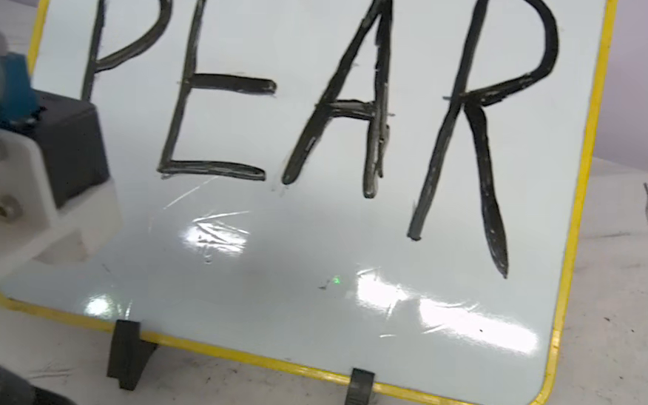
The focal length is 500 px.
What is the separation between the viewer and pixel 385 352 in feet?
0.908

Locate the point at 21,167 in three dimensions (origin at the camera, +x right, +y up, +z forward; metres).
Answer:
(-0.087, 0.008, 0.159)

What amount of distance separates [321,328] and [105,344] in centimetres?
14.4

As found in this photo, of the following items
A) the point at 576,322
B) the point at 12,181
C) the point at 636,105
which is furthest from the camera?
the point at 636,105

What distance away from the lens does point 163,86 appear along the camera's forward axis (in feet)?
1.096

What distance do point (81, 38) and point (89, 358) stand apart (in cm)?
18.7

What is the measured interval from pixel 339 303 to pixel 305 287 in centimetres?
2.2

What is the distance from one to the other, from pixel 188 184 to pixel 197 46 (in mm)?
81

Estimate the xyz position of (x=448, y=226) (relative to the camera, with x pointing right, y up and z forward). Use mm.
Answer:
(74, -14, 286)

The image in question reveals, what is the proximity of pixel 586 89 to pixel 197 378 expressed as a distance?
0.285 metres

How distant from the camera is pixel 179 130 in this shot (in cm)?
32.6

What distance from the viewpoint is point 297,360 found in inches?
11.18

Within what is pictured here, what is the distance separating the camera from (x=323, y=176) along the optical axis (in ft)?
1.001

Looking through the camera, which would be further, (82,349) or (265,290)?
(82,349)

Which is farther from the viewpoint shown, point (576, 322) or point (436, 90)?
point (576, 322)

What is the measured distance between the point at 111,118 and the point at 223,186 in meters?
0.083

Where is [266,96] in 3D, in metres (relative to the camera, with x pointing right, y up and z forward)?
(-0.033, 0.057, 0.321)

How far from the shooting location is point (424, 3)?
31.6 centimetres

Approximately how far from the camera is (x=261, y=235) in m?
0.304

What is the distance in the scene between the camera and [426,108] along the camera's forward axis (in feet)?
0.993

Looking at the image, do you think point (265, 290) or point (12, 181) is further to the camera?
point (265, 290)

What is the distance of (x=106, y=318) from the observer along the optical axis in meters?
0.308

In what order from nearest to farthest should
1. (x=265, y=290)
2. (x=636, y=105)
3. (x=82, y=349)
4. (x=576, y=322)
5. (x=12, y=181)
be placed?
(x=12, y=181), (x=265, y=290), (x=82, y=349), (x=576, y=322), (x=636, y=105)
